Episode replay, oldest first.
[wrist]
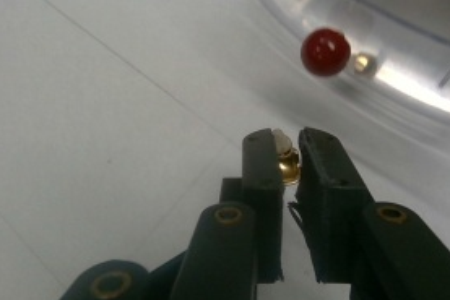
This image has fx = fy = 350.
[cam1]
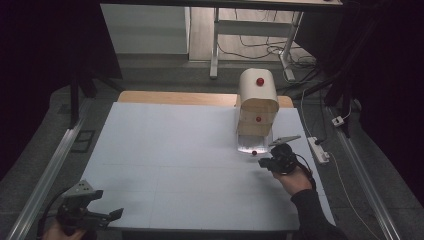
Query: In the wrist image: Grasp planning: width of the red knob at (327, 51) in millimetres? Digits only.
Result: 17
